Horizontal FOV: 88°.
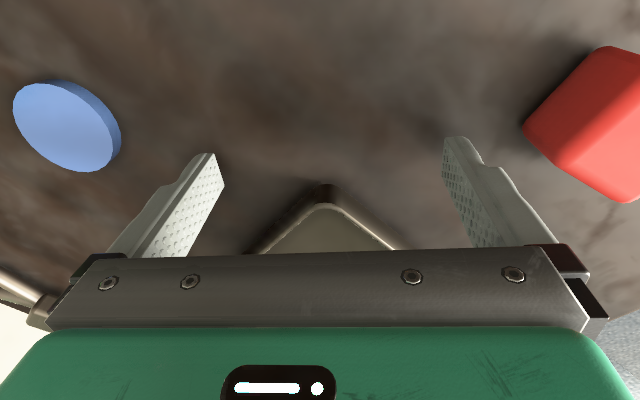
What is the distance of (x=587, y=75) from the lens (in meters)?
0.131

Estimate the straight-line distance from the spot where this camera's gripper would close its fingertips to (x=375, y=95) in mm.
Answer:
39

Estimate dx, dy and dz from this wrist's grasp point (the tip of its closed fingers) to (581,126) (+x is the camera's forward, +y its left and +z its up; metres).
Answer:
(-0.040, -0.095, 0.009)

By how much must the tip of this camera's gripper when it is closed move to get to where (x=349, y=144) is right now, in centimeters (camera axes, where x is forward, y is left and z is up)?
(0.6, -1.2, 1.0)

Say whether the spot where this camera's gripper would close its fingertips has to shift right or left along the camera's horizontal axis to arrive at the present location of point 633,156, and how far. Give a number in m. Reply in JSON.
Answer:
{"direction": "right", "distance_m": 0.114}

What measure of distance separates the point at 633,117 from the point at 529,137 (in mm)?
37

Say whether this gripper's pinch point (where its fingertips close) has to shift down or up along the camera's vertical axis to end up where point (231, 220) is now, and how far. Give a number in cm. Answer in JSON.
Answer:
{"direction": "down", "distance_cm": 3.1}

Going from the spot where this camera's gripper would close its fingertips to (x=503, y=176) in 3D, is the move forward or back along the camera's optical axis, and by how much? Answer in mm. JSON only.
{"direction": "back", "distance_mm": 44}

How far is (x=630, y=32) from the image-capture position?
13.3cm

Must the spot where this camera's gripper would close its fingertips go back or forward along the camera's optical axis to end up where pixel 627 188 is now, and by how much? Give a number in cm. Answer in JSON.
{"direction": "back", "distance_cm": 3.2}

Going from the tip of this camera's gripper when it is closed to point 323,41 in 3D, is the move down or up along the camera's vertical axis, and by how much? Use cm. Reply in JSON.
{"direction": "up", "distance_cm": 5.0}

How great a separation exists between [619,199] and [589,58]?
0.194 ft

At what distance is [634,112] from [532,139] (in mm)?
35

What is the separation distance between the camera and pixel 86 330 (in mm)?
69

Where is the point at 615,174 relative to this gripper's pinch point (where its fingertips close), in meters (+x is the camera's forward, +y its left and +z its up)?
(-0.035, -0.112, -0.008)

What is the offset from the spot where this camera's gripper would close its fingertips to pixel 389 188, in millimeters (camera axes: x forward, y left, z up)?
(20, -36, -12)

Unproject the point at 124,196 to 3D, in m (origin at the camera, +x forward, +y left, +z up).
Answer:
(0.200, 0.119, 0.002)

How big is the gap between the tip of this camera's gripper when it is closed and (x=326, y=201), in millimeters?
19

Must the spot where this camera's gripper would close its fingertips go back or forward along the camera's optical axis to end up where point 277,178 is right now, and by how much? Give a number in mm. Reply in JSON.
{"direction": "forward", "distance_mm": 21}

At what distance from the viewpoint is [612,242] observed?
0.642 ft
